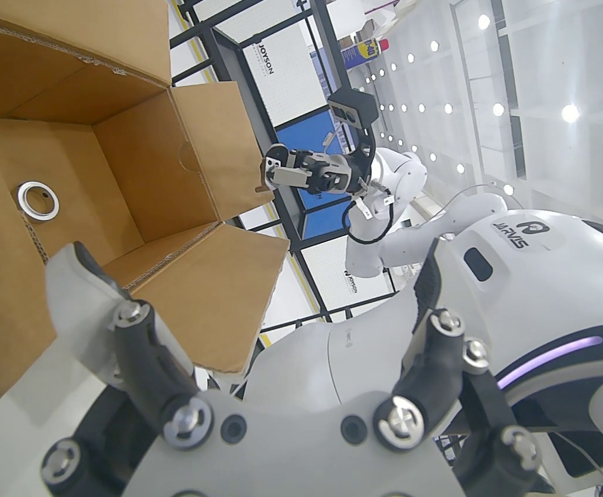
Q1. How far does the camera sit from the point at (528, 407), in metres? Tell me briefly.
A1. 0.316 m, roughly.

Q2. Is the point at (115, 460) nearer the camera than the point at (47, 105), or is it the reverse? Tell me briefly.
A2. Going with the point at (115, 460).

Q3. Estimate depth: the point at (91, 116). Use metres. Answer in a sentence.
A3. That's 0.409 m.

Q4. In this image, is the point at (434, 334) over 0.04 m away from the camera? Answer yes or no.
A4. yes

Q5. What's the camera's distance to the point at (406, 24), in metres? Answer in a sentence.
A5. The camera is 5.224 m from the point at (406, 24).

